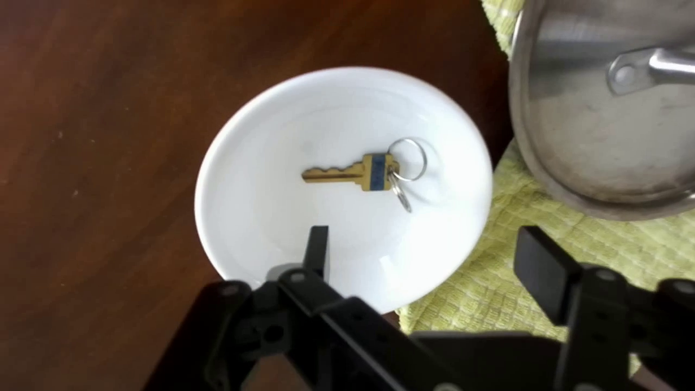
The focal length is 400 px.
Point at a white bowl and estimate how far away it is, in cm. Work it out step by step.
Location: (334, 114)
Opposite edges: (205, 156), (488, 211)
Apparent size = sqrt((488 - 205)^2 + (211 - 156)^2) = 288 px
Physical size ≈ 12.7 cm
Distance = focal length * physical size / apparent size = 400 * 12.7 / 288 = 17.6 cm
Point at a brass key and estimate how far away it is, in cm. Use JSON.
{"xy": [367, 171], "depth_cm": 19.5}
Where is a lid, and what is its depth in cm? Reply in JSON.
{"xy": [601, 71], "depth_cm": 17.7}
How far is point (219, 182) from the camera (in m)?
0.16
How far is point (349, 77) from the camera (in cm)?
14.8
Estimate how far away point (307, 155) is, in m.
0.19
